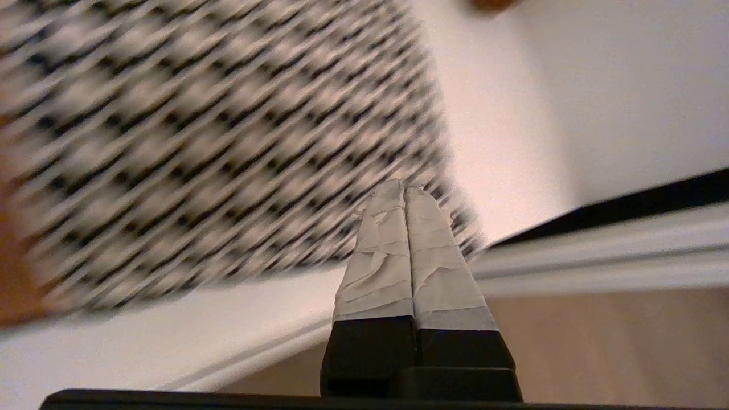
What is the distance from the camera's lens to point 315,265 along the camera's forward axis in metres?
0.299

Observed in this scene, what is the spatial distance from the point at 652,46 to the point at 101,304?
52.4 cm

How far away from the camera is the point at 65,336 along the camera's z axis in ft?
0.712

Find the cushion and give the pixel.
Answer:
[228,142]

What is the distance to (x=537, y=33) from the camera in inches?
18.40

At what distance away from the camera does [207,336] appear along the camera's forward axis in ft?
0.820

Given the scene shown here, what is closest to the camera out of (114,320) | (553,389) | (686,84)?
(114,320)

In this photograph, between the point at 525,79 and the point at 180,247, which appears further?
the point at 525,79

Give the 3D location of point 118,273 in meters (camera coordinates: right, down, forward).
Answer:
(-0.158, 0.043, 0.238)

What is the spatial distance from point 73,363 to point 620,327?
1.524 metres

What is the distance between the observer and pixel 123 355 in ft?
0.742

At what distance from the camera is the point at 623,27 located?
1.260 feet

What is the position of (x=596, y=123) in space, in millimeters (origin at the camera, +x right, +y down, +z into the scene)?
(273, -98, 429)

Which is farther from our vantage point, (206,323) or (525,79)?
(525,79)

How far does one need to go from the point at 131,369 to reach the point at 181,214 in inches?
4.05

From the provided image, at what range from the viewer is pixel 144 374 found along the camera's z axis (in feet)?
0.747

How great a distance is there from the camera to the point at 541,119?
1.578 feet

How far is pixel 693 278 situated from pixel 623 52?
0.807 feet
